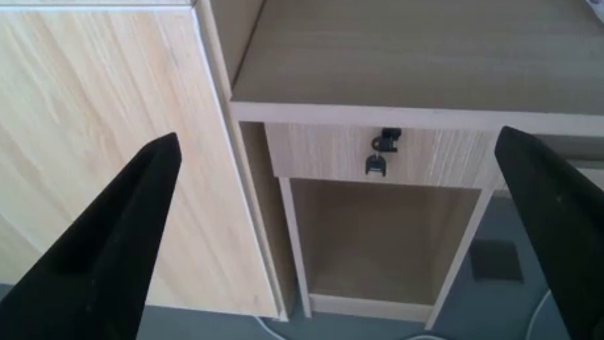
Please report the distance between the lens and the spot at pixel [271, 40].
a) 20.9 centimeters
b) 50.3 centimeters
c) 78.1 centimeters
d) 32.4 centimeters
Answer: b)
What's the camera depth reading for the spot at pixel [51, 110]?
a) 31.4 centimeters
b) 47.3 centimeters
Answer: b)
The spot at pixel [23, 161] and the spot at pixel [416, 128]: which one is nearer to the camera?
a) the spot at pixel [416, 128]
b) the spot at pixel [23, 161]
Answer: a)
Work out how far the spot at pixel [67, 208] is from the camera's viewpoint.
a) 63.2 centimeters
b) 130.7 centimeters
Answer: a)
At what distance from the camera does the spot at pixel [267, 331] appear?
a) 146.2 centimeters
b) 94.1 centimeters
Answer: b)
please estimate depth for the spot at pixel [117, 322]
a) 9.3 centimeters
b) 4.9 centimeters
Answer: a)
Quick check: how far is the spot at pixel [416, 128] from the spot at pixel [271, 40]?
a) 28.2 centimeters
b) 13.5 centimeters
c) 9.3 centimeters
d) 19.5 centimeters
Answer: d)
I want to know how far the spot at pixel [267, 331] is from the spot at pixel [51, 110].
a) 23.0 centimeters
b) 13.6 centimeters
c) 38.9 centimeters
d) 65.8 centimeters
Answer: d)
